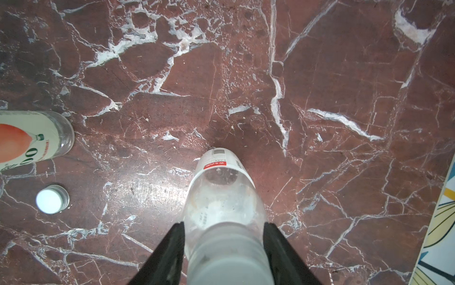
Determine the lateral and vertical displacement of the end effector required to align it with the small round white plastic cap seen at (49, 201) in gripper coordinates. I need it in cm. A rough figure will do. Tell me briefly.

Move 27 centimeters to the left and 10 centimeters down.

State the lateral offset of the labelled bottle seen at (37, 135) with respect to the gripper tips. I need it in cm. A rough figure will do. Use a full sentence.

The left/right gap between the gripper fingers and the labelled bottle seen at (37, 135) measures 23 centimeters to the left.

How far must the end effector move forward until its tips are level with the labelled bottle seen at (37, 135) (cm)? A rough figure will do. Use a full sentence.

The gripper's remaining advance to be level with the labelled bottle seen at (37, 135) is 11 centimeters.

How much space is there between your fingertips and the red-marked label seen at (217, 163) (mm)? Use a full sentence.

The red-marked label seen at (217, 163) lies roughly 76 millimeters from the fingertips.

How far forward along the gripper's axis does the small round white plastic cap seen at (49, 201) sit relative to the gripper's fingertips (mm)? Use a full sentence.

In the gripper's forward direction, the gap from the tips to the small round white plastic cap seen at (49, 201) measures 117 millimeters.

